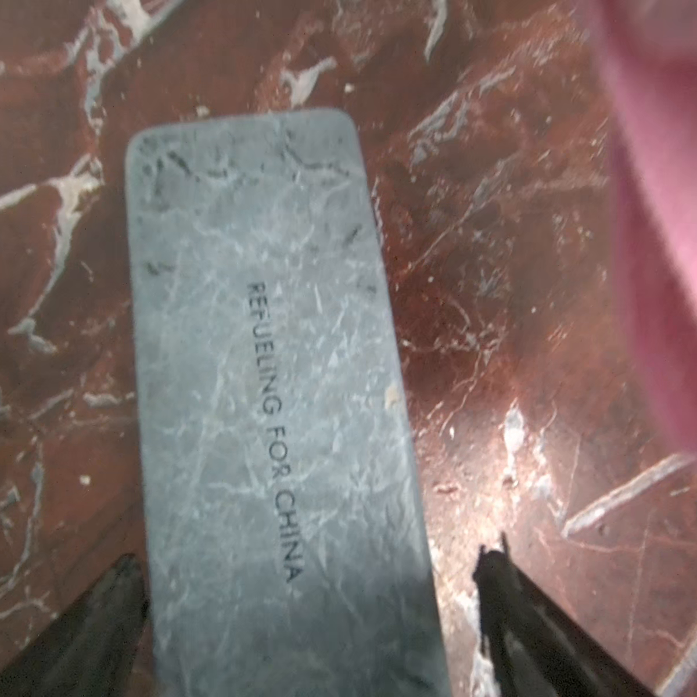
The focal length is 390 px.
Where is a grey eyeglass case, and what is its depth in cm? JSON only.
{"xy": [271, 386], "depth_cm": 9.5}
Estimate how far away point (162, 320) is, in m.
0.097
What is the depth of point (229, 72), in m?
0.151
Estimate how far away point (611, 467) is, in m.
0.132
